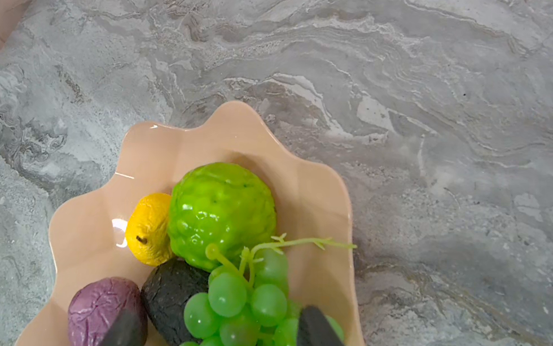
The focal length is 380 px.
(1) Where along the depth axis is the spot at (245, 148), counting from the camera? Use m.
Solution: about 0.289 metres
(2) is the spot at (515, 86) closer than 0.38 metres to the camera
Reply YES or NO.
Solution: YES
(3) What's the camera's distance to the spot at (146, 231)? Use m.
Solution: about 0.265 metres
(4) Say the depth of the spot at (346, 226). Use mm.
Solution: about 228 millimetres
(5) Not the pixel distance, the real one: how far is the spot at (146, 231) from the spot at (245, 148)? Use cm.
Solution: about 9.1 centimetres
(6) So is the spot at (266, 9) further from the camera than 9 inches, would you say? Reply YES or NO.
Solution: YES
